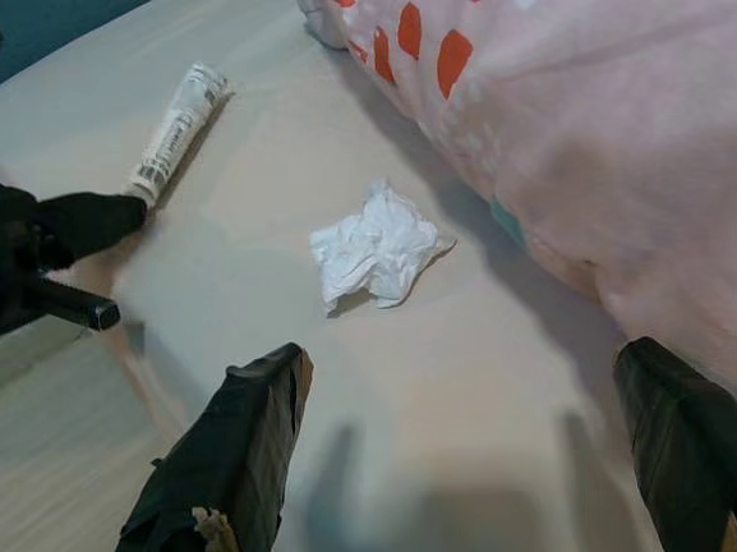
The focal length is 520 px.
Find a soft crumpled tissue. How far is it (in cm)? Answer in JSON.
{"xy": [376, 247], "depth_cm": 21.2}
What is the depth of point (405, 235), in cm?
21.3
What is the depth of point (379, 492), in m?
0.155
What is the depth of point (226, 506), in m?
0.065
